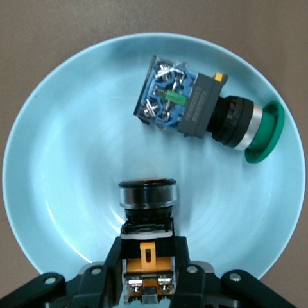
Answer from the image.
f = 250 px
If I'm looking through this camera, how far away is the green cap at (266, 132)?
13.7 centimetres
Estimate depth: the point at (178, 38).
13.5 centimetres
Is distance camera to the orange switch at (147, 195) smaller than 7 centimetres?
no
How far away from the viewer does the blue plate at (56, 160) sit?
16.6 centimetres
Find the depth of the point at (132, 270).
13.5 centimetres
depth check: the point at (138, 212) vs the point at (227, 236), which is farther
the point at (227, 236)
